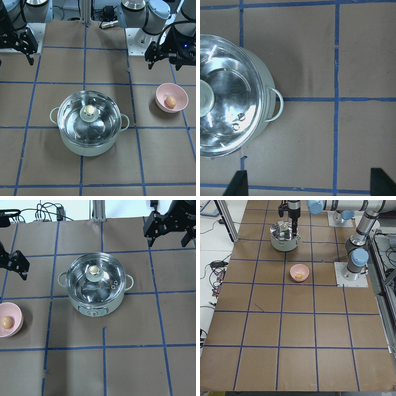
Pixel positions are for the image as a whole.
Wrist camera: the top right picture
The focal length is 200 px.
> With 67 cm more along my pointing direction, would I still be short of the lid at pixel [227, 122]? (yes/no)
no
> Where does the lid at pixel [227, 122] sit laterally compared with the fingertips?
17.3 cm to the left
